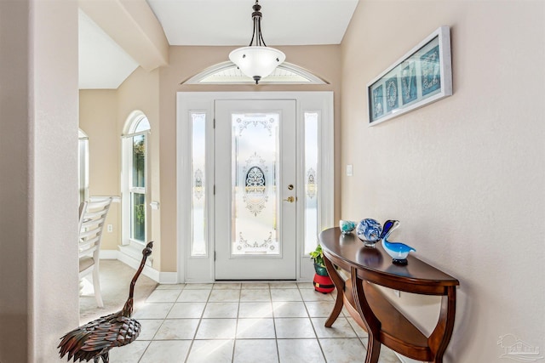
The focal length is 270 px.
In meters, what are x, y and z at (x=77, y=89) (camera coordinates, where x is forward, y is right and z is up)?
(1.54, -1.11, 0.52)

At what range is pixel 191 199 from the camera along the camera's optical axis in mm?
3008

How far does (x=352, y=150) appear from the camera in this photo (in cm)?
270

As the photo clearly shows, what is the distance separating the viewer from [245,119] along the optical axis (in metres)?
3.04

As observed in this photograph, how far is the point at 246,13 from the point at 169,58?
1.02m

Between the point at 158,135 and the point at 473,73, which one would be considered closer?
the point at 473,73

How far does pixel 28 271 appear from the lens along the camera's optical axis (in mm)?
1260

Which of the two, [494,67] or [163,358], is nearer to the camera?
[494,67]

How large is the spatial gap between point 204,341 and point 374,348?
1194 mm

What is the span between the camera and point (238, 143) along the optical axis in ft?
9.95

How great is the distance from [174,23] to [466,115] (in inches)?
105

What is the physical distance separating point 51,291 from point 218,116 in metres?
2.14

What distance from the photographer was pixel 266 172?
3.05 meters

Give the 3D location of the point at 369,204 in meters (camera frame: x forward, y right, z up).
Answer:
(2.28, 0.82, -0.19)

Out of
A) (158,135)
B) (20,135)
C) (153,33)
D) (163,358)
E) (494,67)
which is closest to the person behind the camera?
(494,67)

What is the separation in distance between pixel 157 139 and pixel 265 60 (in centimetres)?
164

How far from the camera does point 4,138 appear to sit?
1253 mm

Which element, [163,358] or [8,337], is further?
[163,358]

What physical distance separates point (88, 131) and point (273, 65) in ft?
10.6

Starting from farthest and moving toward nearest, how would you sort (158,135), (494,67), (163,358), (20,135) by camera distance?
(158,135) → (163,358) → (20,135) → (494,67)

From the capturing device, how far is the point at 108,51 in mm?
3066

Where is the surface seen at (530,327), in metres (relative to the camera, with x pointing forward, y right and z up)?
(0.92, 0.88, -0.50)

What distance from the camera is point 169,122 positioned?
2992 mm
